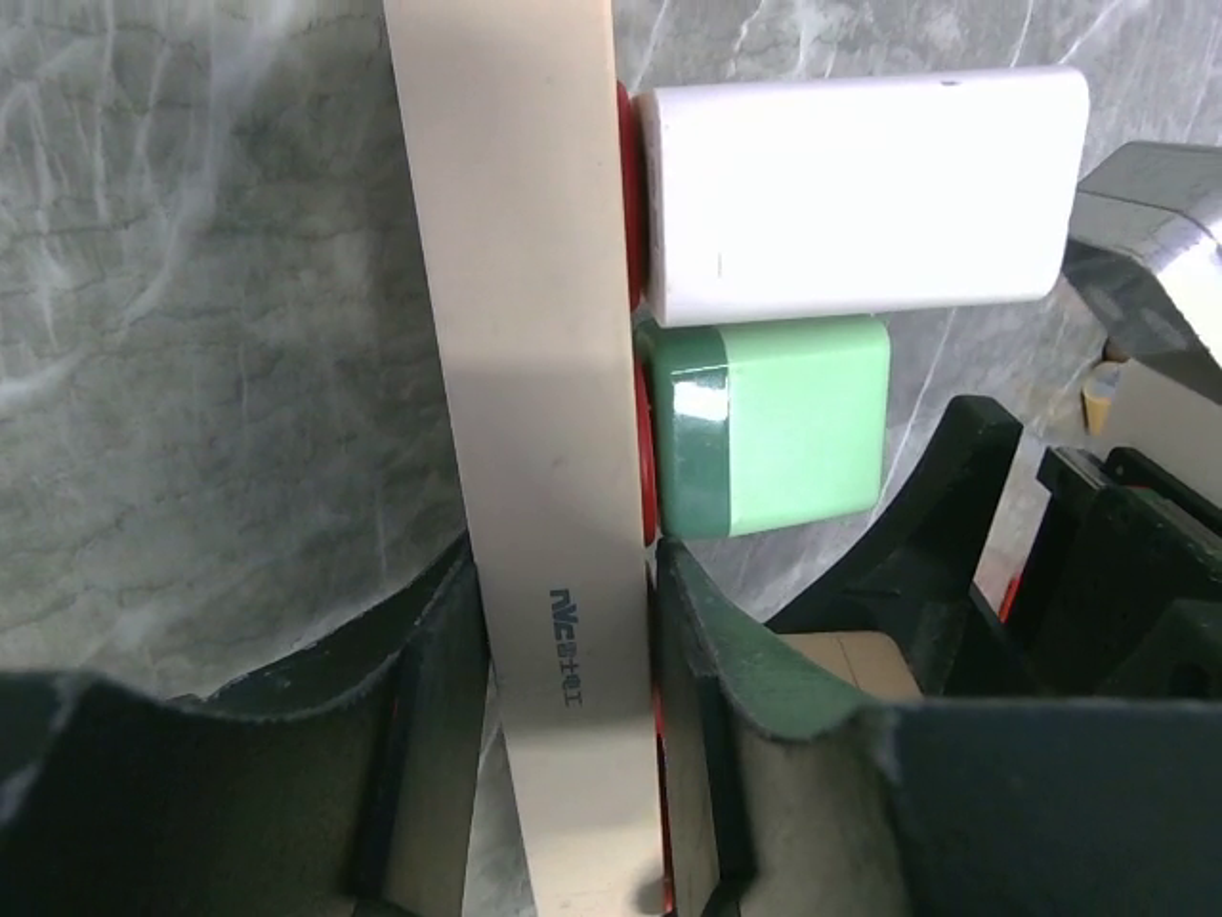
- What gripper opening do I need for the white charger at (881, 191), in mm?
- Around 33 mm across.
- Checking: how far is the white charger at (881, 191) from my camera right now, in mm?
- It's 109 mm away.
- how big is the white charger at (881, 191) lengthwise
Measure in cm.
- Roughly 6.4 cm.
